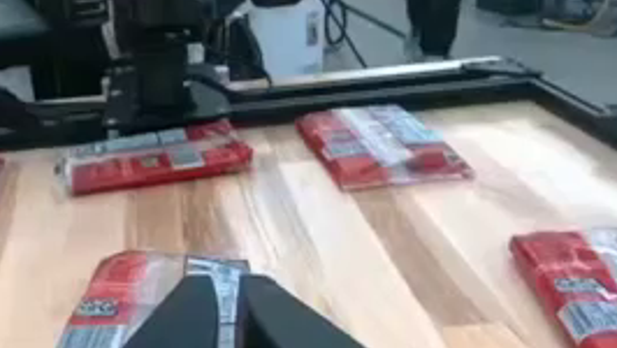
Along the viewing direction, how far away is pixel (89,47)? I need it in millimeters.
1052
Now find how far pixel (397,298) is from pixel (346,251). I need it in millimeters.
66
depth from camera for pixel (256,332)
I need it in millimeters.
86
what is distance of pixel (149,165) to the camera
I need it in millimeters.
642
What's the z-distance of pixel (397,298) from the camera? I need it in millimeters.
461
